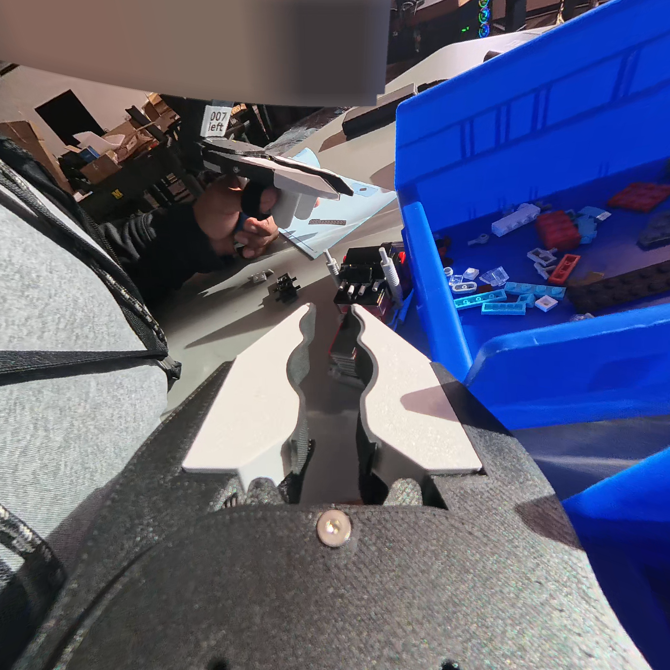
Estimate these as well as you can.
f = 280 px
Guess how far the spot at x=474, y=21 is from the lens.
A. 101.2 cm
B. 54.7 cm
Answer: A
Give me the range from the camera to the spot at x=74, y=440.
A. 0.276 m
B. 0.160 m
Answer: B
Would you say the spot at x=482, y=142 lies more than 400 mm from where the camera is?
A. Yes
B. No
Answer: B
